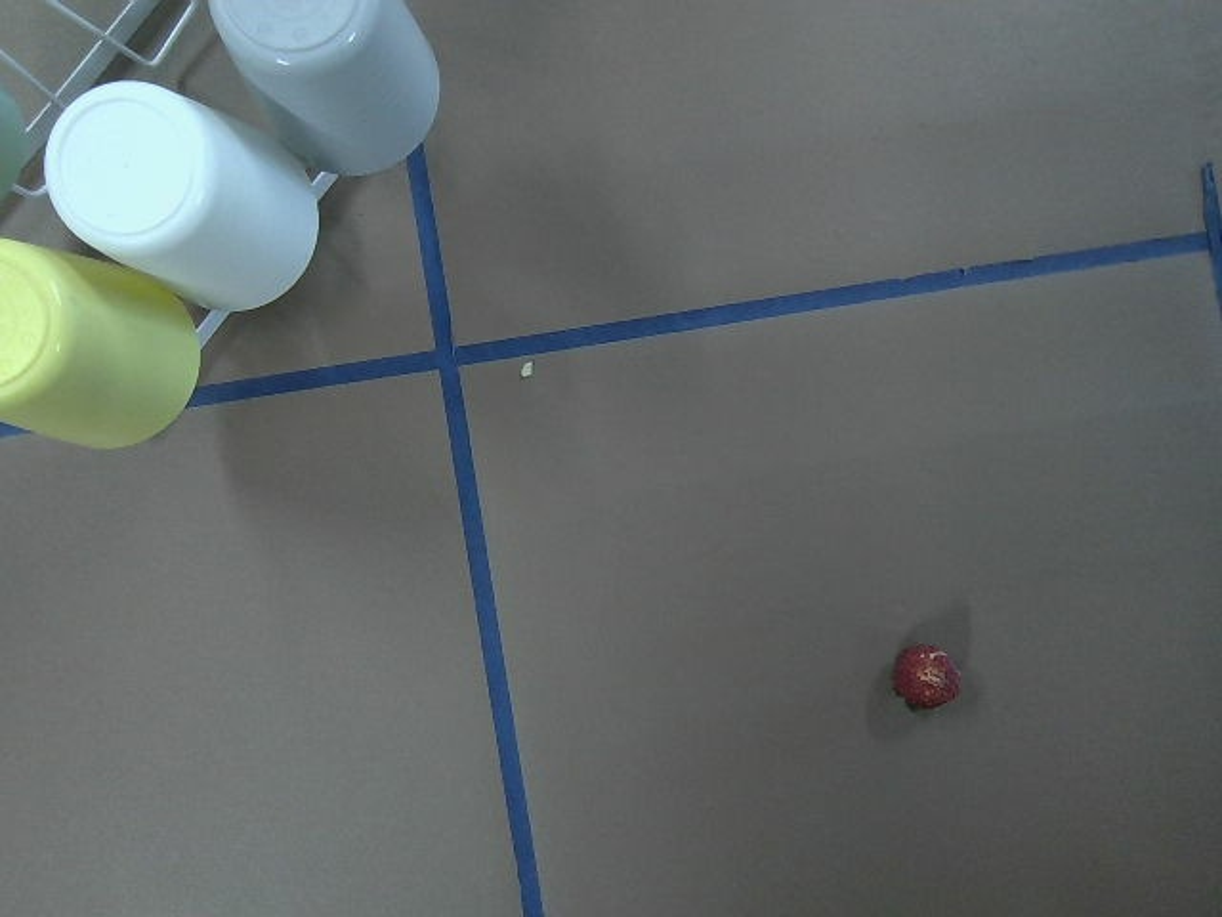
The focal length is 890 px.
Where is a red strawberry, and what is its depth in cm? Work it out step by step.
Location: (923, 677)
Edge pixels: (892, 676), (959, 676)
Apparent span = 959 - 892 = 67 px
Real span ≈ 3.0 cm
Distance = focal length · real span / apparent span = 890 · 3.0 / 67 = 39.9 cm
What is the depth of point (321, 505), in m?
0.441
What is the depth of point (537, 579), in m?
0.442
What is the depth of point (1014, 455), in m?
0.448
